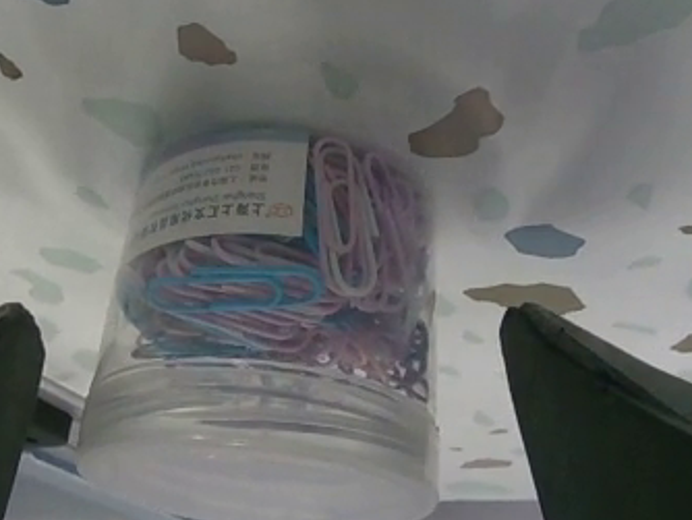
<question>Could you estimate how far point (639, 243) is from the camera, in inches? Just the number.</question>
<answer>6.4</answer>
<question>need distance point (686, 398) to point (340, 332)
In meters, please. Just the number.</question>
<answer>0.049</answer>
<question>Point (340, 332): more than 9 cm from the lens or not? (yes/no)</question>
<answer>yes</answer>
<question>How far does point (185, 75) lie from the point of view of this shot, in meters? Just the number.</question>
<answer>0.126</answer>
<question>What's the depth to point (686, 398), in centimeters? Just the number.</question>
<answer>9.8</answer>
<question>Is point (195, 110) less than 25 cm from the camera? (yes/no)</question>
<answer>yes</answer>
